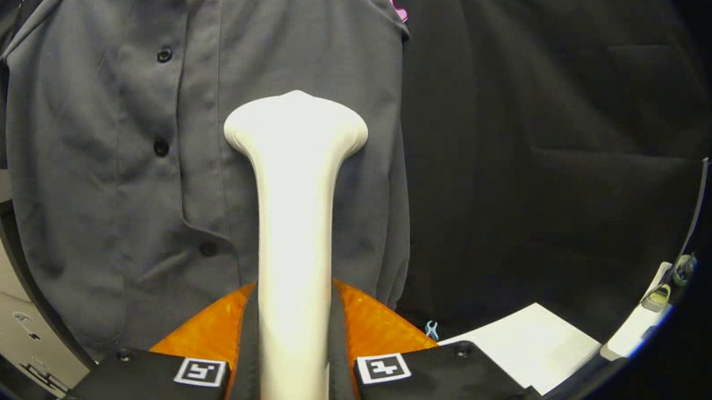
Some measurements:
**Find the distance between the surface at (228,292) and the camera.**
24 cm.

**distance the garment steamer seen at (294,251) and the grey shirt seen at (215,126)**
16 cm.

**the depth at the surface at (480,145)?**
110 cm.

